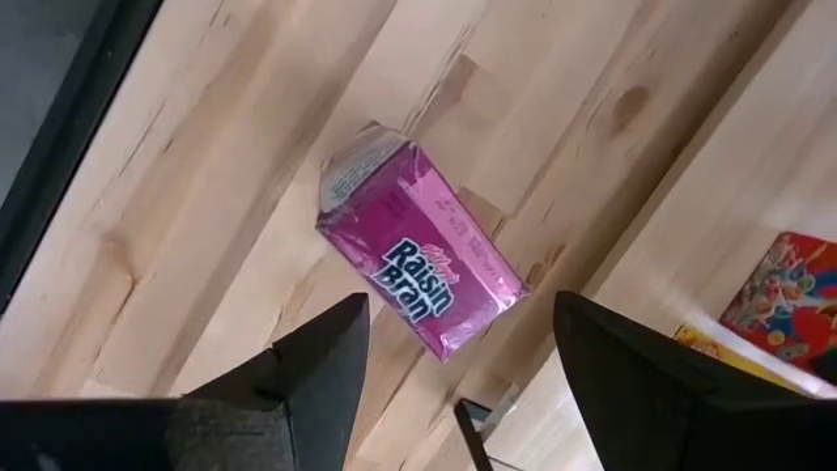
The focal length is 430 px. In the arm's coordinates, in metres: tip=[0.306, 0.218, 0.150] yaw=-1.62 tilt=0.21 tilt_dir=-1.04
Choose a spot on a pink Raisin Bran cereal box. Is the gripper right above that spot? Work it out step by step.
Pink Raisin Bran cereal box: pixel (419, 267)
Where the gripper would land: (440, 268)
Error right in the picture ≈ -0.007 m
Error up in the picture ≈ 0.001 m
Picture right, in the arm's axes = (cos(yaw), sin(yaw)) = (cos(-1.62), sin(-1.62)) = (-0.049, -0.999)
Picture up, in the arm's axes = (-sin(yaw), cos(yaw)) = (0.999, -0.049)
Move = error right × picture right + error up × picture up = -0.007 × (-0.049, -0.999) + 0.001 × (0.999, -0.049) = (0.001, 0.007) m
New position = tip + move = (0.306, 0.218) + (0.001, 0.007) = (0.307, 0.225) m
Length of the move = √(0.001² + 0.007²) = 0.007 m
Lined up (within 0.02 m)? 0.007 < 0.02, so yes
